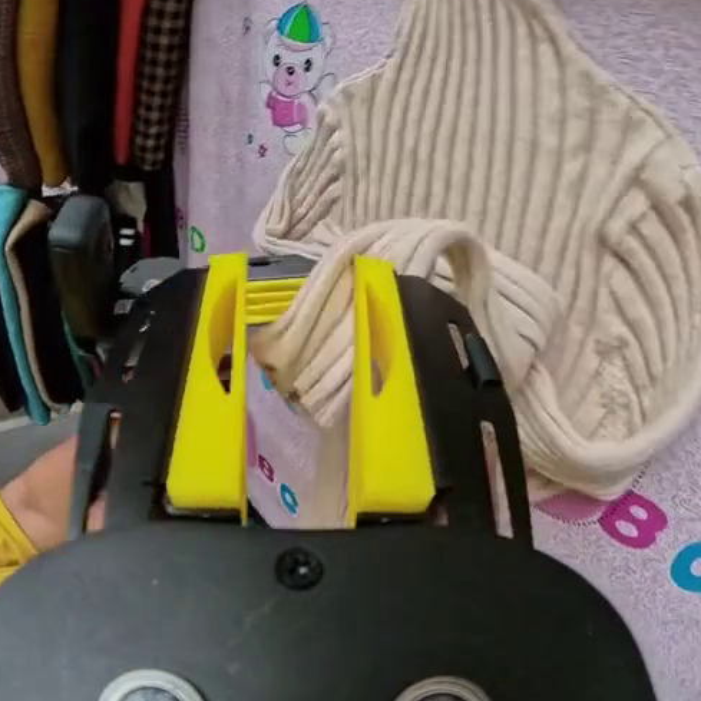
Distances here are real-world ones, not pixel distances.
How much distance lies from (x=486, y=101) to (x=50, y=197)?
0.711 metres

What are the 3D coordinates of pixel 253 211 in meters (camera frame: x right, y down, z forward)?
(-0.107, -0.151, 0.414)

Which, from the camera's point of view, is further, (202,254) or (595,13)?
(202,254)

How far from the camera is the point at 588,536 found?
0.764ft

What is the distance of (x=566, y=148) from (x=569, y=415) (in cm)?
14.2

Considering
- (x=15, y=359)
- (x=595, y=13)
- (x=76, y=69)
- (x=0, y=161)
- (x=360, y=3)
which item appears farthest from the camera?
(x=15, y=359)

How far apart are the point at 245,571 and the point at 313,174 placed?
0.994 ft

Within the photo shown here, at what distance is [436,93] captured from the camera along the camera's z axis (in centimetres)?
20.4

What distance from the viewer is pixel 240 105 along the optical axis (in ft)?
1.217

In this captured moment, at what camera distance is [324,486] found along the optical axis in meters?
0.448

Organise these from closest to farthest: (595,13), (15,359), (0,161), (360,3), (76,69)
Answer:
(595,13)
(360,3)
(76,69)
(0,161)
(15,359)

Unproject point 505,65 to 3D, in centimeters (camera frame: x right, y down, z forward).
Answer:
(8.8, -14.2, 16.8)

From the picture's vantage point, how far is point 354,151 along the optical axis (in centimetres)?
26.1

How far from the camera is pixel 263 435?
1.838 feet

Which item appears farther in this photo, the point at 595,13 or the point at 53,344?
the point at 53,344

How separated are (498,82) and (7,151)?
67.3 cm

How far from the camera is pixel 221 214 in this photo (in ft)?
1.537

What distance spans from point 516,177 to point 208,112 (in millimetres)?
413

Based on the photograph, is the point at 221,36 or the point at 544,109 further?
the point at 221,36

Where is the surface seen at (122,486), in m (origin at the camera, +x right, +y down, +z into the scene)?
(-0.038, 0.025, 0.061)

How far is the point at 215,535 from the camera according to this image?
5.3cm

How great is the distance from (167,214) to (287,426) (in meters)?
0.426

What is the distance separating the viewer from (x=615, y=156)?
0.151m
